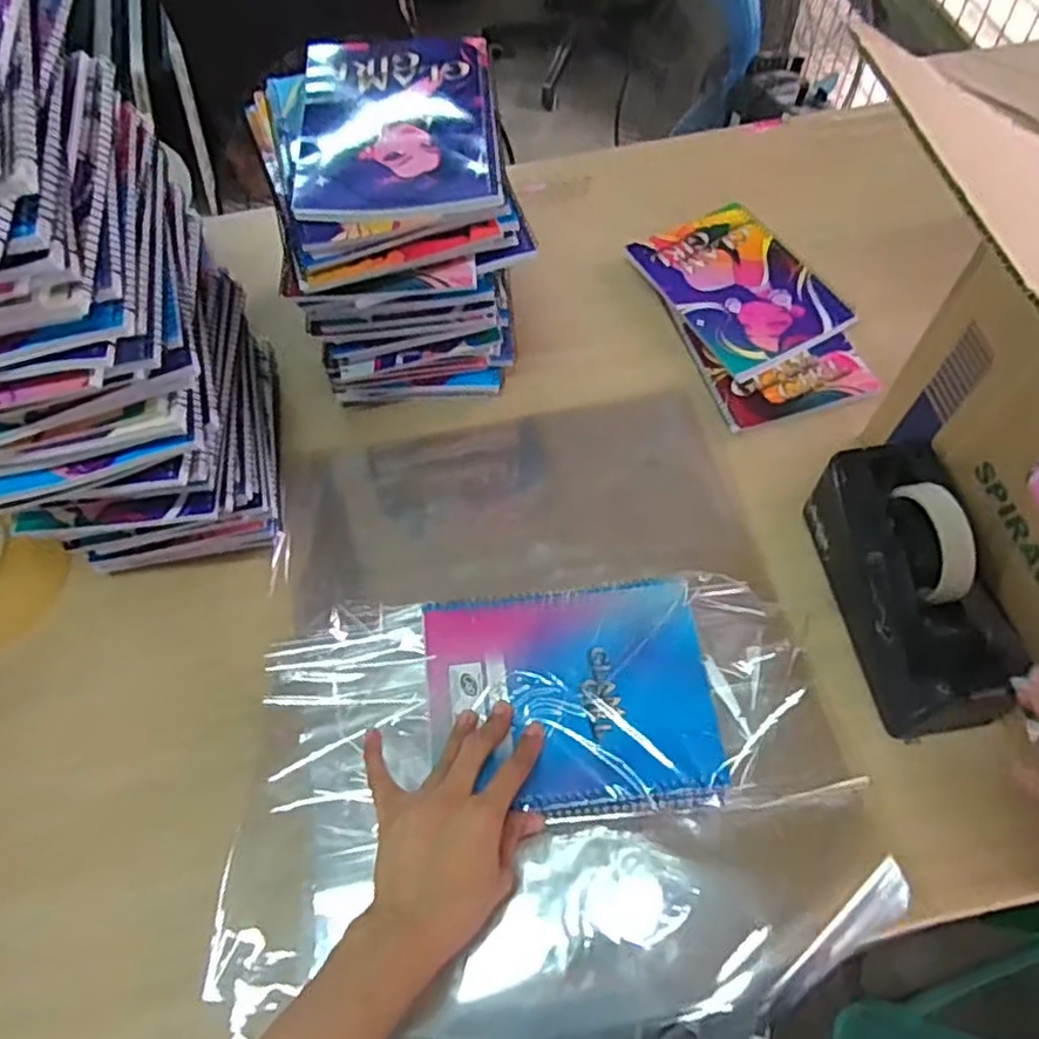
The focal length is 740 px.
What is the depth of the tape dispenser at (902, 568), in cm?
54.5
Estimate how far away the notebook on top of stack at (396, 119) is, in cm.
56.5
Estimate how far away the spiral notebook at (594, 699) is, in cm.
52.5
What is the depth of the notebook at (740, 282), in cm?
75.3
